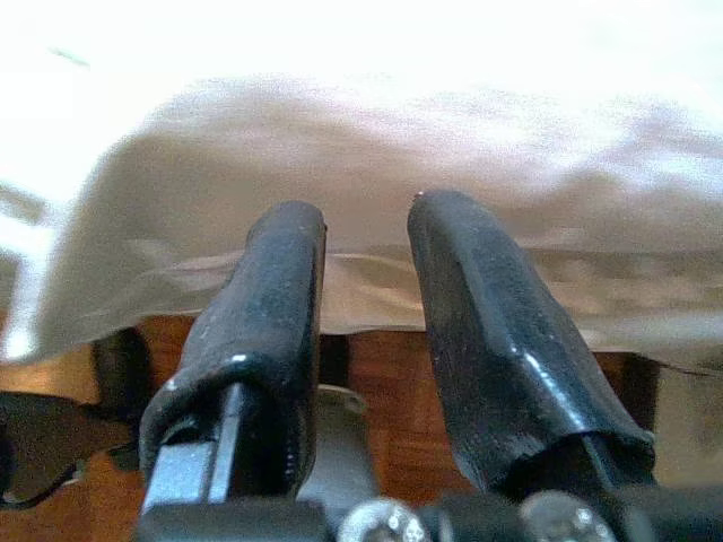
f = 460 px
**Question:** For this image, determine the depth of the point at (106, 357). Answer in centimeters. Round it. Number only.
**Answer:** 63

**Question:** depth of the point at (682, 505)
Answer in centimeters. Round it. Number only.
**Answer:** 5

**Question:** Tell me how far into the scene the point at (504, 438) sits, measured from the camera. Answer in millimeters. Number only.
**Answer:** 60

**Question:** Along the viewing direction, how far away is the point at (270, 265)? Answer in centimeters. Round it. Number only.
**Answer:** 6

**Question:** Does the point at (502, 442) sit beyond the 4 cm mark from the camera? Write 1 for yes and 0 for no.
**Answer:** 1

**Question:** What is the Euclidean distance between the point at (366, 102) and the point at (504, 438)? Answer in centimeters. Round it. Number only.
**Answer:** 9

